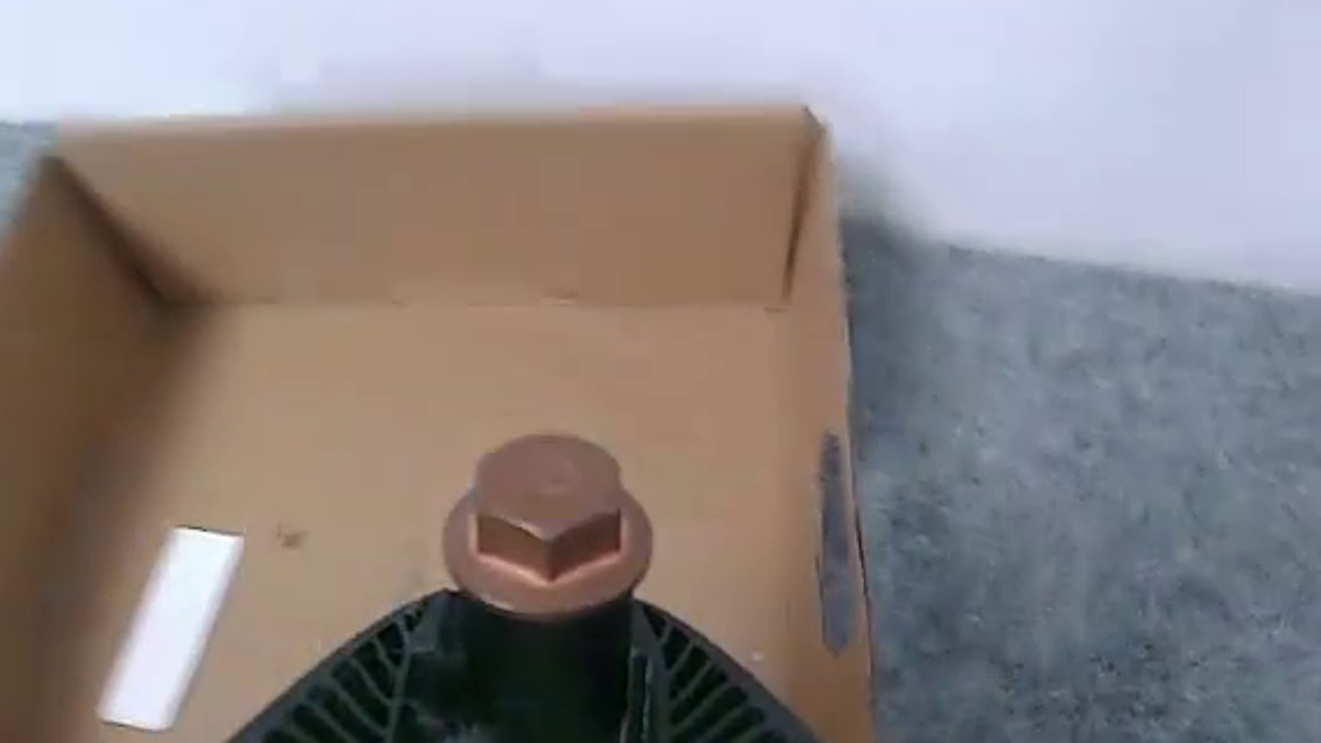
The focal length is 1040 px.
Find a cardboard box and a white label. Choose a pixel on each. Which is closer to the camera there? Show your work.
Cardboard box: pixel (270, 330), depth ≈ 30.7 cm
White label: pixel (163, 651), depth ≈ 25.7 cm
Depths: 25.7 < 30.7
Closer to the camera: white label
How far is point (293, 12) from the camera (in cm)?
29.4
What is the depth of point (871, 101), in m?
0.273
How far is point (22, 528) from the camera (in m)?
0.250
